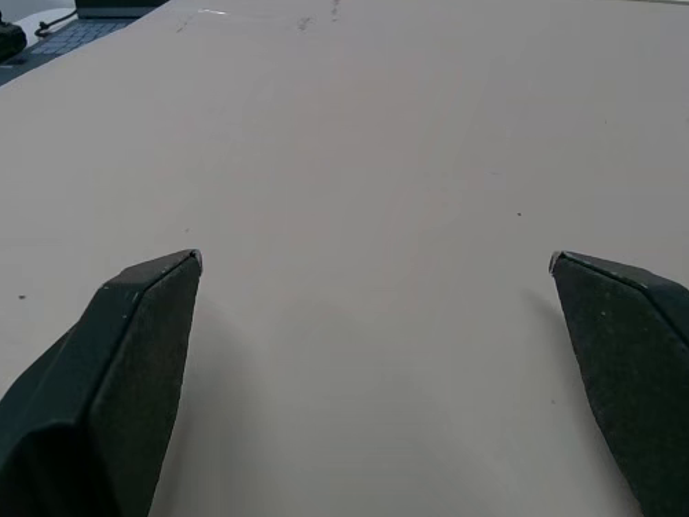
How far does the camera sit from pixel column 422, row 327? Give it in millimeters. 112
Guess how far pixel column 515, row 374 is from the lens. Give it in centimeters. 10.3
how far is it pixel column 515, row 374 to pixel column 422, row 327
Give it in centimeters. 2.0
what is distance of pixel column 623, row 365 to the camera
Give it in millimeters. 81
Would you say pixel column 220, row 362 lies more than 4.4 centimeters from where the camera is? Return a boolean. True
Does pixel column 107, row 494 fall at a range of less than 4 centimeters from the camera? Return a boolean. False
